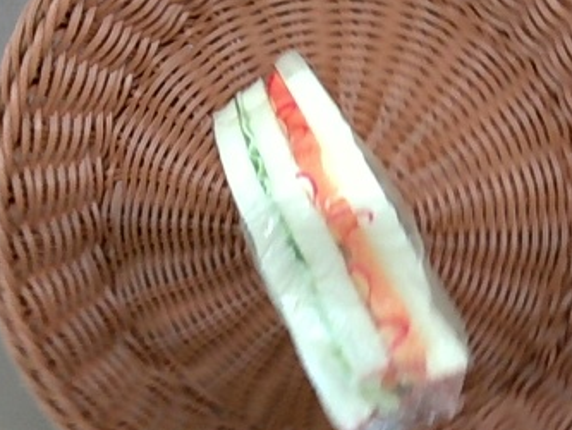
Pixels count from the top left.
### Where in the image can you see the sandwich? Don't guess: give N/A if it isn't shown.
[339, 270]

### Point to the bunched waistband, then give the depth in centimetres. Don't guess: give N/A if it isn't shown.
N/A

### Along the viewing direction, how far away is the spot at [165, 23], in centimetres?
From the look of it, the spot at [165, 23] is 29.5 cm from the camera.

